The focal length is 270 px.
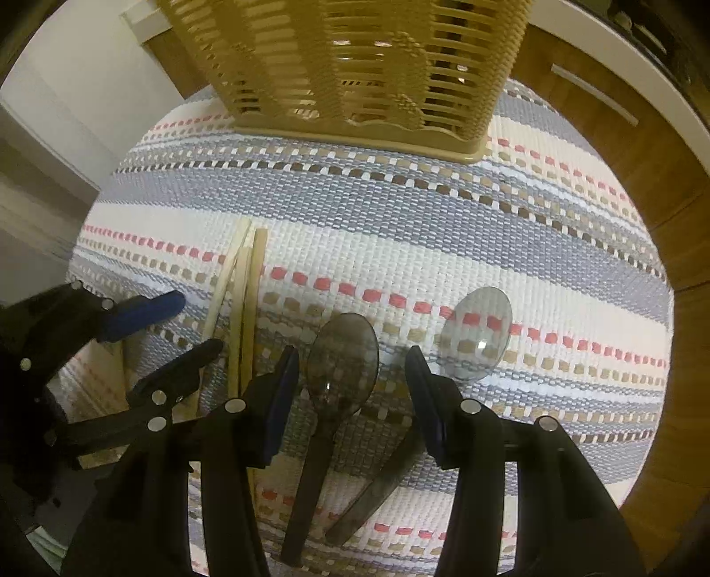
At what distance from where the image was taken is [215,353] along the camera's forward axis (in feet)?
0.429

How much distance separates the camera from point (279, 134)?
0.166m

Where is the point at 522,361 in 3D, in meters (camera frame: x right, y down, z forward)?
(0.090, 0.039, 0.122)

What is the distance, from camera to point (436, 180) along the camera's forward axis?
14.9cm

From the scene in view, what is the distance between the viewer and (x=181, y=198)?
0.554 ft

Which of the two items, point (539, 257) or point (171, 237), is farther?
point (171, 237)

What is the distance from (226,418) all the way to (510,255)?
154 mm

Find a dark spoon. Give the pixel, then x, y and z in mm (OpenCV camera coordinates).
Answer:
[344,351], at (-4, 29, 123)

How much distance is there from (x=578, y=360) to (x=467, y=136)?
14.7 centimetres

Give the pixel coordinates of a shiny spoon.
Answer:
(477, 333)

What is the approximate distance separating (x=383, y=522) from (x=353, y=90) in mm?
235

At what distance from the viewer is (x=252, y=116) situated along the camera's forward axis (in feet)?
0.509

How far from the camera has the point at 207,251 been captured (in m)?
0.155

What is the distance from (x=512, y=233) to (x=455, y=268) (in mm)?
44

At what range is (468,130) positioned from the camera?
0.408 feet

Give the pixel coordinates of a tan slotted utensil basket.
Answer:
(355, 67)

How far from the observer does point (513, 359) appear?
122 millimetres

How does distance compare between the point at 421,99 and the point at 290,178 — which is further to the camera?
the point at 290,178

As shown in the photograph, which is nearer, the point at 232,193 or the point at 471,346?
the point at 471,346

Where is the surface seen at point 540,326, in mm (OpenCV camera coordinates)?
(103, 21, 124)
